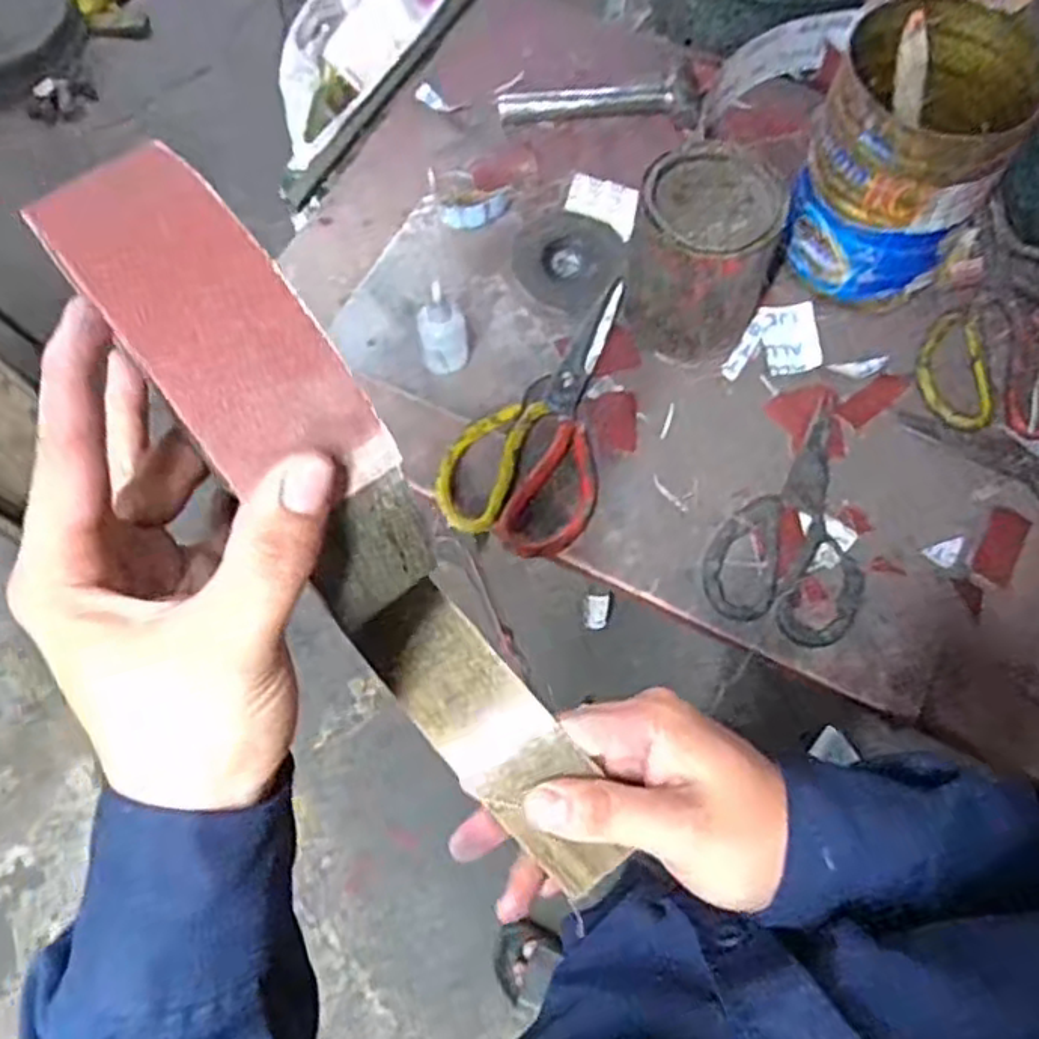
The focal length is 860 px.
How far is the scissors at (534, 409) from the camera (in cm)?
62.0
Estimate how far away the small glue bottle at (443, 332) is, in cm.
60.0
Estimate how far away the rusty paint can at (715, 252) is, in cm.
60.3
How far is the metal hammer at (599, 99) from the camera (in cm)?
72.8
